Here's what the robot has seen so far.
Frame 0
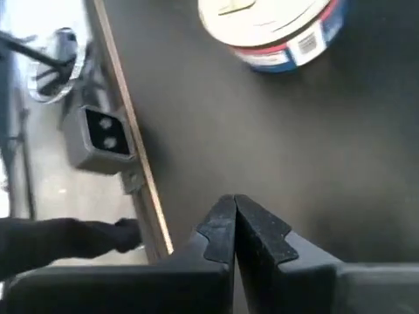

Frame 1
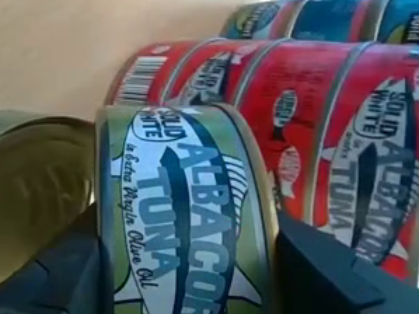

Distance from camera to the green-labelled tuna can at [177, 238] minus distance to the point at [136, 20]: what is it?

-12.6 cm

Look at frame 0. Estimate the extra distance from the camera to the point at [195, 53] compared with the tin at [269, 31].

8.1 cm

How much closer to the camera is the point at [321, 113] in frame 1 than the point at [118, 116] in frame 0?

11.1 cm

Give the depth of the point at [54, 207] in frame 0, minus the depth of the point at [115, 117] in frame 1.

146.5 cm

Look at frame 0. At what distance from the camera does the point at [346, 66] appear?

17.6 cm

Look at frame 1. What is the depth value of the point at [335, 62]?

14.5 cm

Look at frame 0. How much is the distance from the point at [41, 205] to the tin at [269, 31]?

181.3 cm

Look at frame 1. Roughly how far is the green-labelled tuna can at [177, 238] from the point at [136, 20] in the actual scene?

15.0 cm

